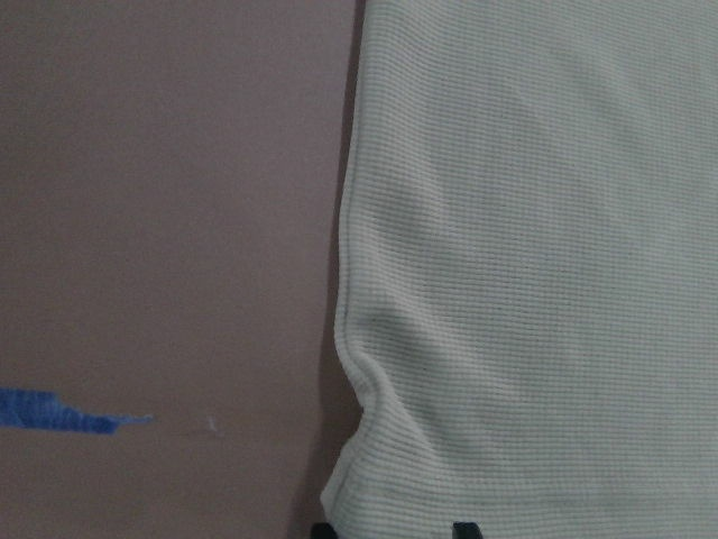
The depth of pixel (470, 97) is 18.7 cm.
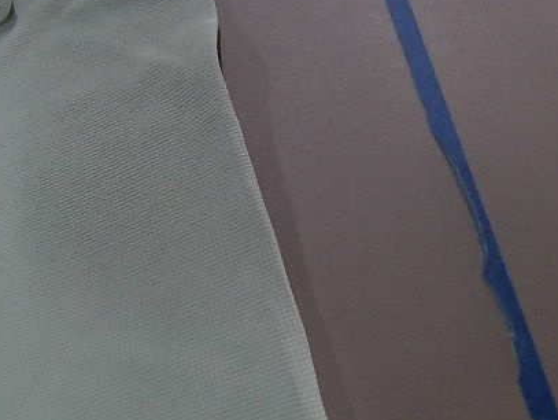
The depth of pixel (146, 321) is 28.0 cm.
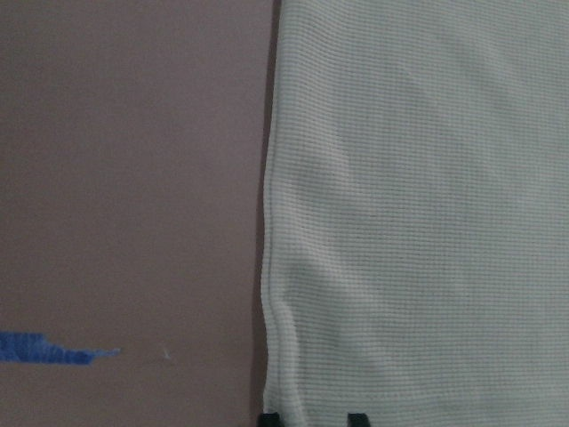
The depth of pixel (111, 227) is 15.4 cm.
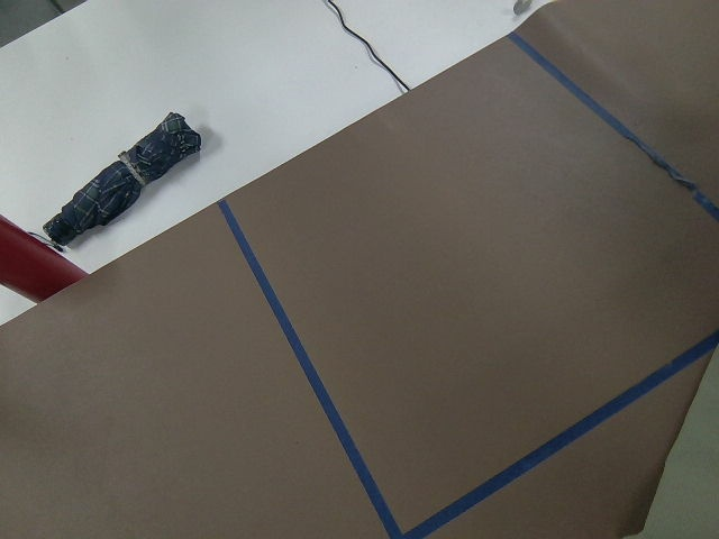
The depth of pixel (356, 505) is 43.6 cm.
